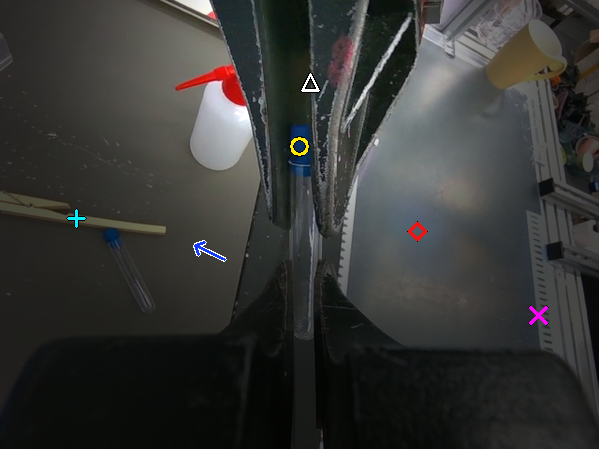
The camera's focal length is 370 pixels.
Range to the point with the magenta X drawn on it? 57.7 centimetres.
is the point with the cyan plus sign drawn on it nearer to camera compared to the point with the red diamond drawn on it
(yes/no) Yes.
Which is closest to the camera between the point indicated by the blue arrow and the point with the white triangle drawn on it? The point with the white triangle drawn on it.
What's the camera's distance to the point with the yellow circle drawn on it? 12.1 centimetres.
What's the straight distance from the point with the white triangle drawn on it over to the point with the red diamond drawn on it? 44.1 centimetres.
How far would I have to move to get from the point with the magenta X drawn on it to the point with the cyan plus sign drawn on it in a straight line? 65.0 centimetres.
